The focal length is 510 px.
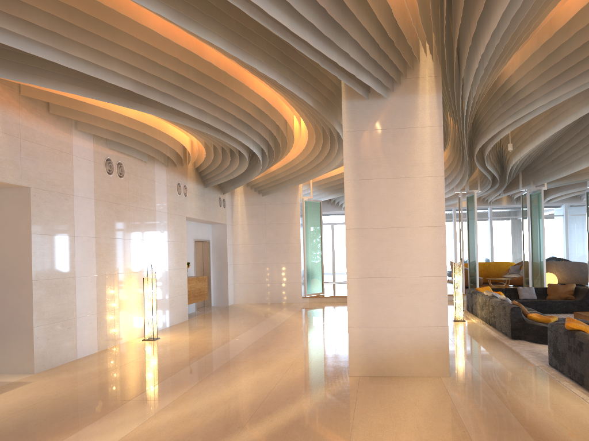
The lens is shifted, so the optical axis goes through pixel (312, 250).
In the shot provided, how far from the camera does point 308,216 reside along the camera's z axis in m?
16.8

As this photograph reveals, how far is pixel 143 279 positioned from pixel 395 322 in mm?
5436

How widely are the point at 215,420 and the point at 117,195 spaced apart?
233 inches

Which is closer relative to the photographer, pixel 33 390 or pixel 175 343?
pixel 33 390

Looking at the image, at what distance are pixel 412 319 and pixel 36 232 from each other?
533cm

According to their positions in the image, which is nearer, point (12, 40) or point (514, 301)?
point (12, 40)

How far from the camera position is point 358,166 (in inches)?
255

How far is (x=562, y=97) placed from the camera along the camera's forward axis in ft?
22.1

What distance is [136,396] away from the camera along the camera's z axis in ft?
19.0

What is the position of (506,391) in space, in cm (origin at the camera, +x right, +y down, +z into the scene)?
(214, 156, 562)

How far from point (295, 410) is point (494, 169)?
9.81 metres

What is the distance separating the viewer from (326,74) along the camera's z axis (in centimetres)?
645

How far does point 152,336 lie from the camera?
10190mm

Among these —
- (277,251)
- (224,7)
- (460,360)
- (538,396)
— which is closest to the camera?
(224,7)

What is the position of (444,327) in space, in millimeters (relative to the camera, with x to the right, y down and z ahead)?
(1648, 959, 6332)

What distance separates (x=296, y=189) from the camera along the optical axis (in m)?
16.6

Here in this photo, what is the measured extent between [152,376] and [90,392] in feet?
2.88

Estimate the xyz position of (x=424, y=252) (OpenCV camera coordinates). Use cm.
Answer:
(140, 4, 637)

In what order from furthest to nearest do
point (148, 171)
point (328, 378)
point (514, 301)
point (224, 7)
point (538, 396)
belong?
point (148, 171) > point (514, 301) > point (328, 378) > point (538, 396) > point (224, 7)

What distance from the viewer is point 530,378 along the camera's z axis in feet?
20.2

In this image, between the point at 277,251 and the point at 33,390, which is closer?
the point at 33,390

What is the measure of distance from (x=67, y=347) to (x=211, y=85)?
455 cm

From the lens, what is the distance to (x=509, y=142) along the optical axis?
11040mm
